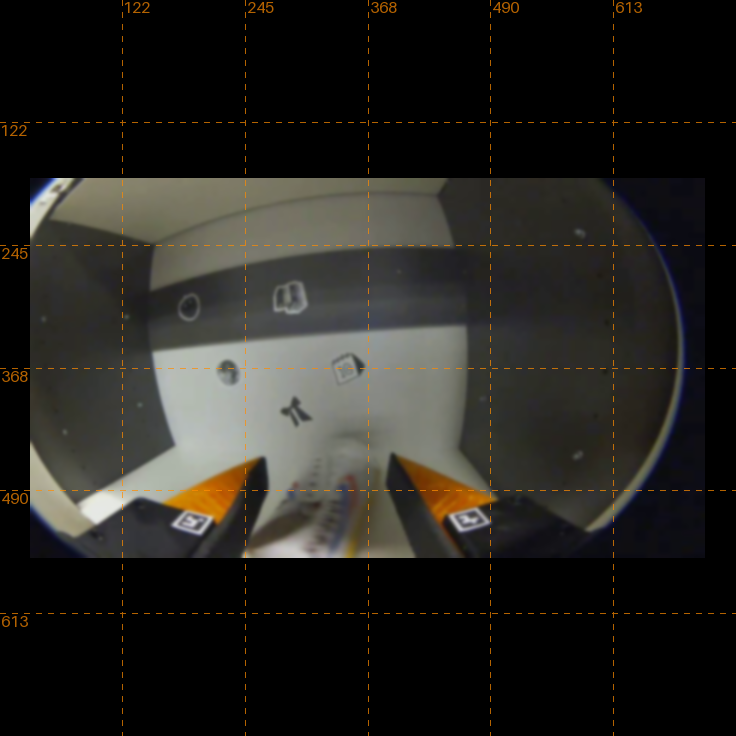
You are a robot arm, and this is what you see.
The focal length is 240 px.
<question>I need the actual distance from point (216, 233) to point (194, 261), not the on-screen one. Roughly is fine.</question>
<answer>Around 6 cm.</answer>
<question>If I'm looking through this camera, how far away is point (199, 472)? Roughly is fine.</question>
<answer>Around 24 cm.</answer>
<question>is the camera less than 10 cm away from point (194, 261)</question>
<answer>Nope.</answer>
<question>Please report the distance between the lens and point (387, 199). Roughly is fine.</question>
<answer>Around 26 cm.</answer>
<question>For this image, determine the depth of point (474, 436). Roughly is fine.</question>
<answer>Around 28 cm.</answer>
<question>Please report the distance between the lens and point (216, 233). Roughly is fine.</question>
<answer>Around 25 cm.</answer>
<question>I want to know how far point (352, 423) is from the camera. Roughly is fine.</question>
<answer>Around 31 cm.</answer>
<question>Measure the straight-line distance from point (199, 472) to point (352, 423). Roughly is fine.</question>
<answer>Around 24 cm.</answer>
